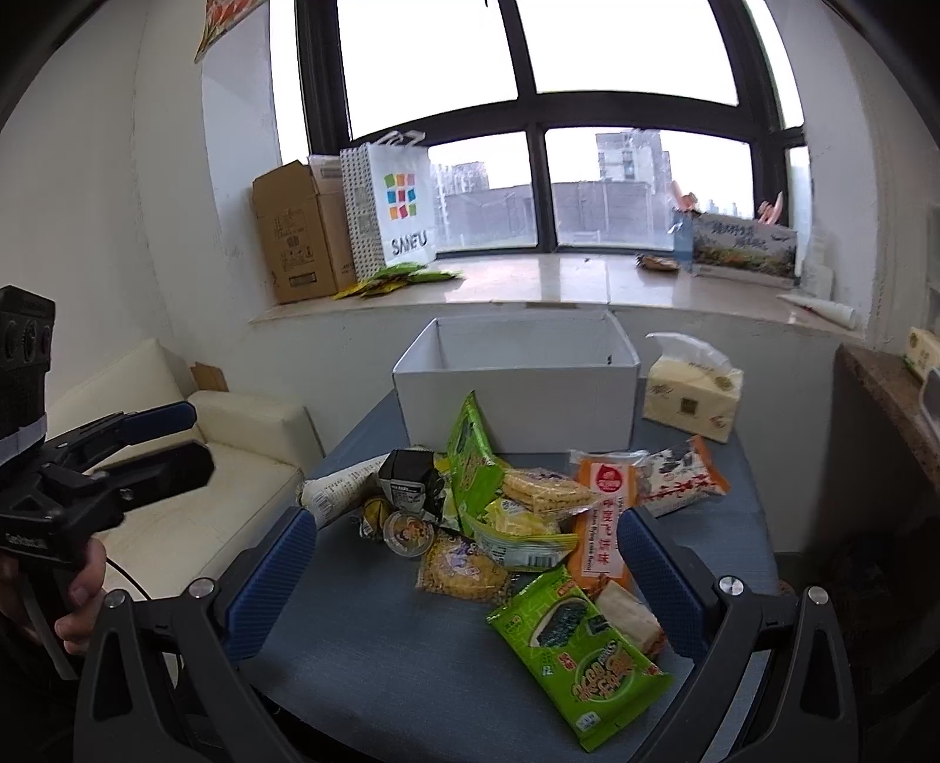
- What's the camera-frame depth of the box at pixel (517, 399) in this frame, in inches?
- 16.1 in
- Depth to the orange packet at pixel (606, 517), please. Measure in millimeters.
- 290 mm
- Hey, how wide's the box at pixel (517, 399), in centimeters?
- 28.0 cm
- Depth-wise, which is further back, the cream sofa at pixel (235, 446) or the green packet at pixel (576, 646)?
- The cream sofa
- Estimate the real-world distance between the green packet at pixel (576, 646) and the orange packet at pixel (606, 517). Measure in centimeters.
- 11.8 cm
